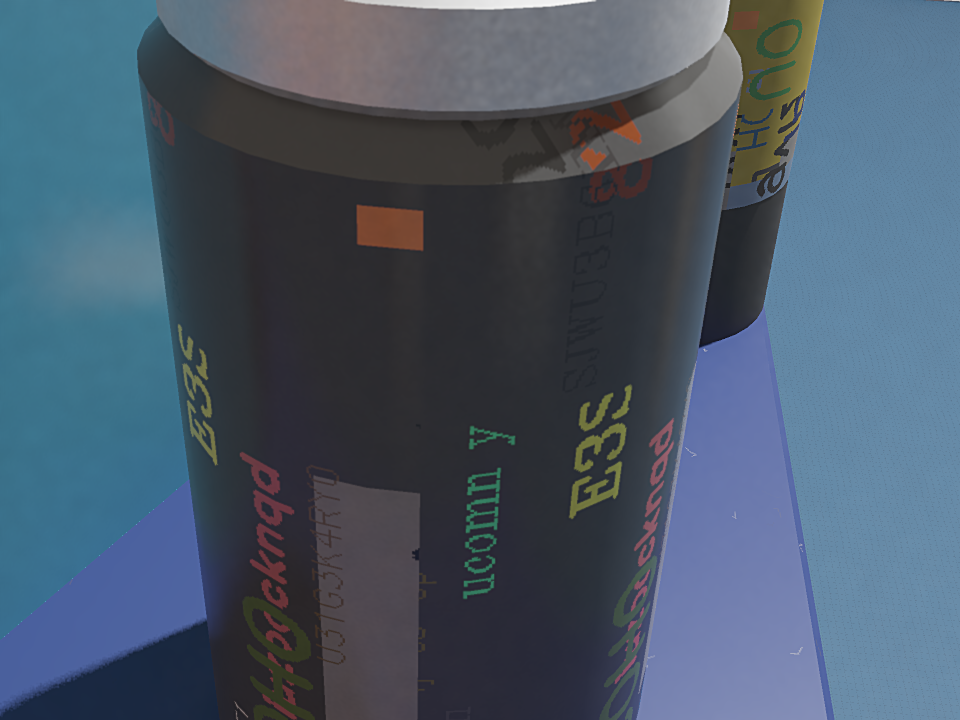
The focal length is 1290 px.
> What's the range from the camera to pixel x=630, y=118 (m)?
0.143 metres
> Depth to pixel x=192, y=241, please. Report lengths in m.
0.155 metres
> Compute the depth of pixel x=629, y=59 in camera coordinates. Report lengths in m.
0.138 metres
> Please identify which of pixel x=828, y=221 and pixel x=497, y=58 is nearest the camera.
pixel x=497, y=58
> Who's closer to the camera, pixel x=835, y=515 or pixel x=458, y=128?
pixel x=458, y=128
> Pixel x=497, y=58 to pixel x=835, y=515, how far (m)?
1.398 metres
> Determine the distance from pixel x=458, y=128 to pixel x=629, y=59. Report lengths in m.
0.020 metres
